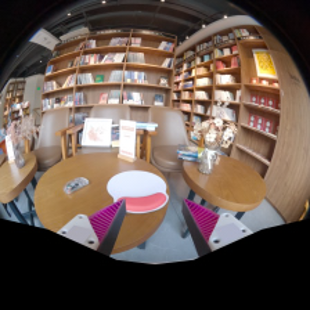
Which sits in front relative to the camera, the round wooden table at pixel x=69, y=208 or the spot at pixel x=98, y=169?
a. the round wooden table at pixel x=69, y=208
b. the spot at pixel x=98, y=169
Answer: a
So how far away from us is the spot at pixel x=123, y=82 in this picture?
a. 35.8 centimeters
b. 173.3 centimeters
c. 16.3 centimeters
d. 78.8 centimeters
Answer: b
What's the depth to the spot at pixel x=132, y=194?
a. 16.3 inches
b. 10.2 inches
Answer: a
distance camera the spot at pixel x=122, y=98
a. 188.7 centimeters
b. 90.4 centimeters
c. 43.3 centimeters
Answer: a
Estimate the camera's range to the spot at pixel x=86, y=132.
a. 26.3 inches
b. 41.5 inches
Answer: b
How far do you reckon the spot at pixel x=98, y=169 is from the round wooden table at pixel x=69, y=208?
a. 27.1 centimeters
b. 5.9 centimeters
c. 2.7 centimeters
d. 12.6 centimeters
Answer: a
